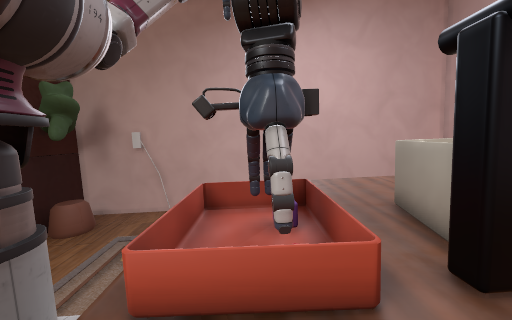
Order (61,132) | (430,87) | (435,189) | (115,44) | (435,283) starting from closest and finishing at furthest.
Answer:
1. (435,283)
2. (435,189)
3. (115,44)
4. (61,132)
5. (430,87)

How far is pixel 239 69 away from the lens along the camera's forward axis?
283.5 cm

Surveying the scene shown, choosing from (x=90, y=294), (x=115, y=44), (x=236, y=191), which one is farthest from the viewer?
(x=90, y=294)

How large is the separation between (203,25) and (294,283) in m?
3.21

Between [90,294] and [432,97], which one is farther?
[432,97]

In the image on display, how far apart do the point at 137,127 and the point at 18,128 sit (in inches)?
107.52

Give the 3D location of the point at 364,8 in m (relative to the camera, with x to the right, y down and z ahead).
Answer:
(1.369, -1.912, 2.825)

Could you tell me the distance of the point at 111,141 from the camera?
112.51 inches

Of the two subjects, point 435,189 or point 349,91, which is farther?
point 349,91

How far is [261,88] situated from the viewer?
0.777 ft

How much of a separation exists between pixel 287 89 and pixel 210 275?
0.19 meters

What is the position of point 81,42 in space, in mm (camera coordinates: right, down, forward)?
(-296, -200, 380)

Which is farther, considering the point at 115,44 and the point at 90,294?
the point at 90,294

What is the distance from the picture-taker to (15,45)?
0.30 meters

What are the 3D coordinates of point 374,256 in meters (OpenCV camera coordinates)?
(0.088, 0.071, 0.165)

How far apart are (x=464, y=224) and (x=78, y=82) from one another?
3.65 metres

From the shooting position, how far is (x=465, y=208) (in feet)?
0.62

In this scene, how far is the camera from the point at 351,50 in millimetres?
2868

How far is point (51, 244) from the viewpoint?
2.11m

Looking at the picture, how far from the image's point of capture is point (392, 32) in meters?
2.87

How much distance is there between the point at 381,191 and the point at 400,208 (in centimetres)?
12.5

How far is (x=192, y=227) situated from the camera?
337 mm

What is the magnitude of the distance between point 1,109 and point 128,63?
298.4cm
